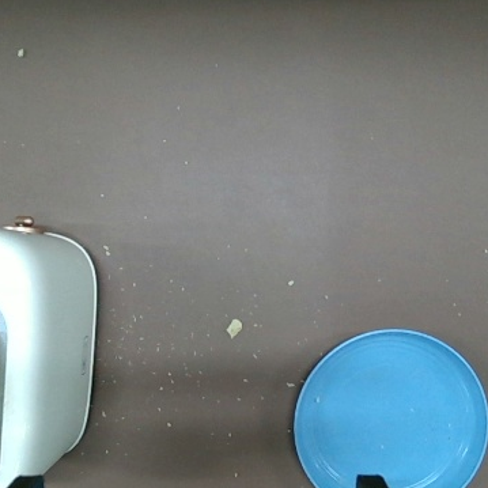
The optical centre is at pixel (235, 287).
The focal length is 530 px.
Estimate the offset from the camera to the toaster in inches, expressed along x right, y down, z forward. (-6.1, -0.4, 15.5)
